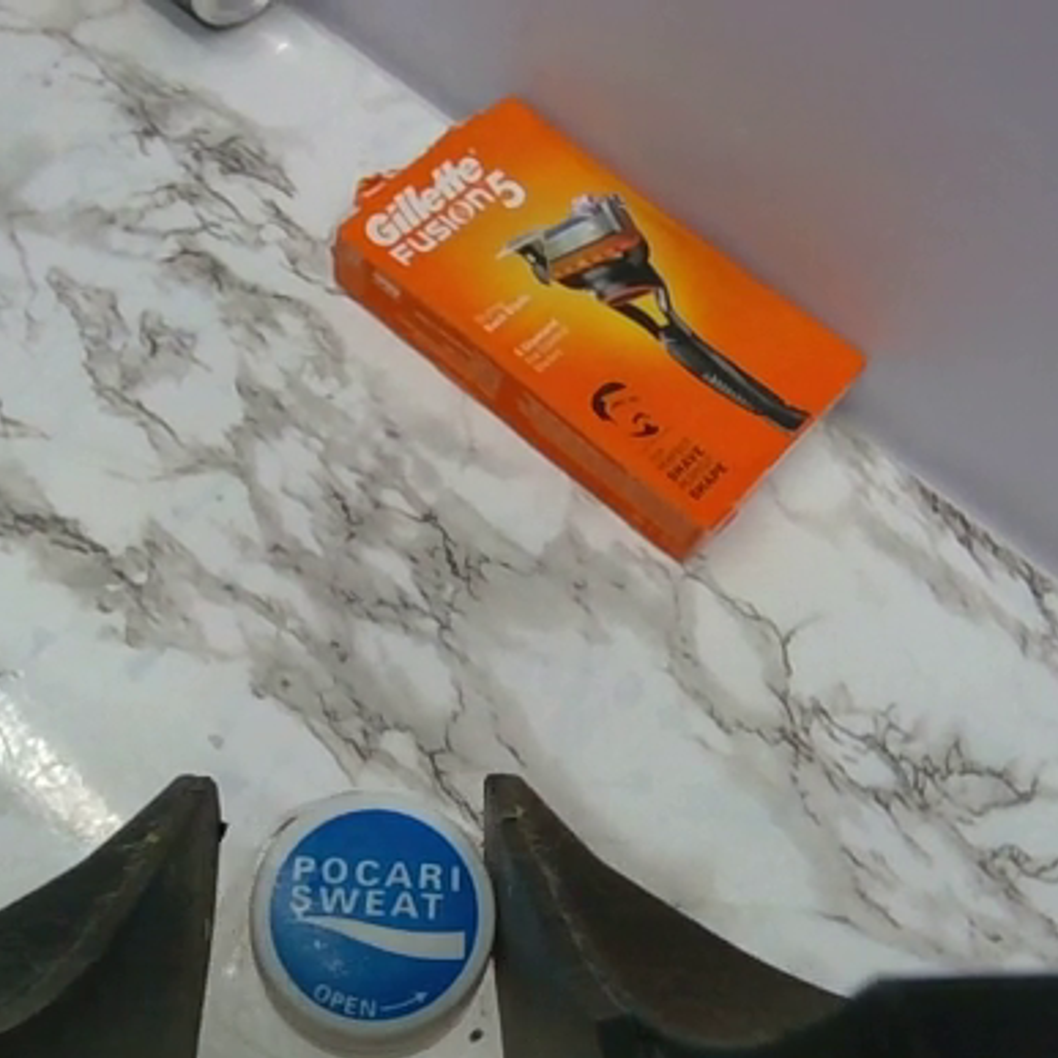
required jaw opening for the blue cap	29 mm
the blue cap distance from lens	130 mm
